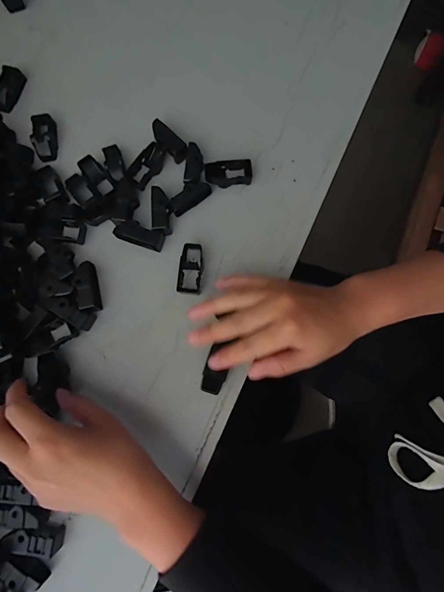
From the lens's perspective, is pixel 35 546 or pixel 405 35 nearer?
pixel 35 546

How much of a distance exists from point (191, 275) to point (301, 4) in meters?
0.371

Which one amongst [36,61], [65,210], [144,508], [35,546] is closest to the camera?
[144,508]

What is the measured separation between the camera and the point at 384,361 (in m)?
0.439

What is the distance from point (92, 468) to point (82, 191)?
0.905 ft

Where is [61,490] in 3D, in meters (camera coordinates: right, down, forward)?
(-0.117, 0.142, 0.247)

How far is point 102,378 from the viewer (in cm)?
33.3

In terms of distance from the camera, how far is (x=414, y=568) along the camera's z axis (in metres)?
0.344

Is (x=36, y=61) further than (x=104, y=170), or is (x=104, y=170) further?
(x=36, y=61)

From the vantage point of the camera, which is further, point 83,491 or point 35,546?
point 35,546

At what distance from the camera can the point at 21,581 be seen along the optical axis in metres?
0.286

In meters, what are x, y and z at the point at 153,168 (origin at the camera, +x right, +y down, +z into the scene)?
(-0.076, -0.141, 0.375)

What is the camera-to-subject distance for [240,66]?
0.395 meters

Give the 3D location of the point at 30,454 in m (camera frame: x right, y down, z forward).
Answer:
(-0.136, 0.112, 0.239)

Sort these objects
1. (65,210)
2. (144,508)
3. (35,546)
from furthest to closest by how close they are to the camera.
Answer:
(65,210)
(35,546)
(144,508)

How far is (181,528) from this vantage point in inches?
9.96

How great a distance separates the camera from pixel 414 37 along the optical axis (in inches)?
39.66

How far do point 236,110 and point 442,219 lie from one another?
1.482 ft

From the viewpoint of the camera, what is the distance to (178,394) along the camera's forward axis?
13.06 inches

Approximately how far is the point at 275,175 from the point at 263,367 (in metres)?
0.211

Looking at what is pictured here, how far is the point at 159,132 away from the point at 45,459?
32.2cm

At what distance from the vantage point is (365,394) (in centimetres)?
44.2

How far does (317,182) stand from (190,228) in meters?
0.145
